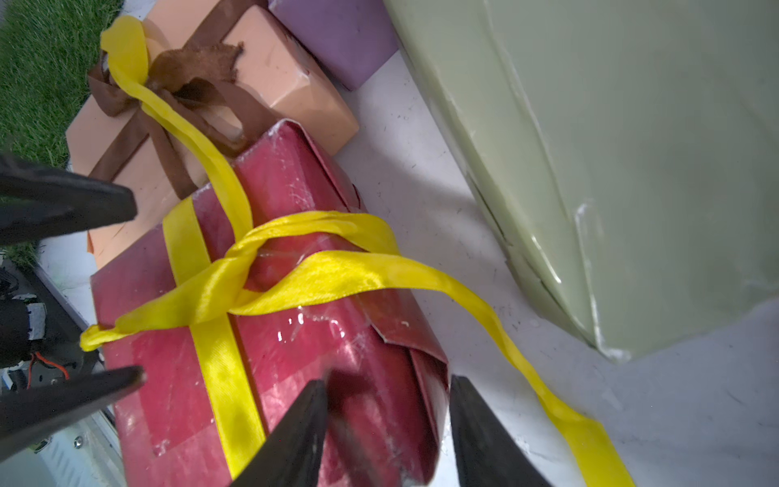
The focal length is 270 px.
the peach box at (x=286, y=76) left-right relation to gripper - left
the olive green box at (x=632, y=169) left-right relation to gripper - right
the olive green box at (x=632, y=169) approach depth from the fingertips - 0.016 metres
up/down move to align with the olive green box at (x=632, y=169) (tool frame) - 0.069 metres up
